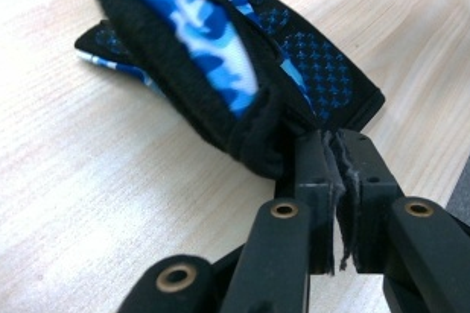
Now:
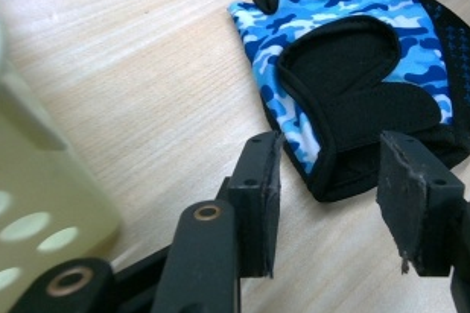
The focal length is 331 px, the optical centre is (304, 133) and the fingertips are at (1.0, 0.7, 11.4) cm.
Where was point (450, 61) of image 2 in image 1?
[302, 73]
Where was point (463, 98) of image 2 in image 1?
[319, 114]
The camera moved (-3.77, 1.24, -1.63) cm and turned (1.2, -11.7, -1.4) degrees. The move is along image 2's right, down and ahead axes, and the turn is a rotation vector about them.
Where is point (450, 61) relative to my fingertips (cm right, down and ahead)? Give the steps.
Match in image 1: (302, 73)
Lens distortion: small
Without the rotation = (302, 73) rotated by (-1.2, 11.7, 1.4) degrees = (372, 80)
Shift in x = 372 - 450 = -78 px
Pixels from centre = 372 - 304 = 68 px
Depth = (focal length · move right - pixels from centre · move ahead) / shift = (331 · (-3.77) - 68 · (-1.63)) / (-78) = (-1247.87 - (-110.84)) / (-78) = -1137.03 / (-78) = 14.6 cm
Right of the camera = (x - centre x) · depth / focal length = (450 - 304) · 14.6 / 331 = 6.4 cm
Down from the camera = (y - centre y) · depth / focal length = (61 - 133) · 14.6 / 331 = -3.2 cm
From the fingertips = (right, down, depth) - fingertips = (6.4, -3.2, 14.6) - (1.0, 0.7, 11.4) = (5.4, -3.9, 3.2) cm
Is that point where the fingertips would close? no
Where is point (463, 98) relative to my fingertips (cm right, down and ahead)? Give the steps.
Match in image 1: (319, 114)
Lens distortion: small
Without the rotation = (319, 114) rotated by (-1.2, 11.7, 1.4) degrees = (389, 122)
Shift in x = 389 - 463 = -74 px
Pixels from centre = 389 - 304 = 85 px
Depth = (focal length · move right - pixels from centre · move ahead) / shift = (331 · (-3.77) - 85 · (-1.63)) / (-74) = (-1247.87 - (-138.55)) / (-74) = -1109.32 / (-74) = 15.0 cm
Right of the camera = (x - centre x) · depth / focal length = (463 - 304) · 15.0 / 331 = 7.2 cm
Down from the camera = (y - centre y) · depth / focal length = (98 - 133) · 15.0 / 331 = -1.6 cm
From the fingertips = (right, down, depth) - fingertips = (7.2, -1.6, 15.0) - (1.0, 0.7, 11.4) = (6.2, -2.3, 3.6) cm
Is that point where the fingertips would close? no
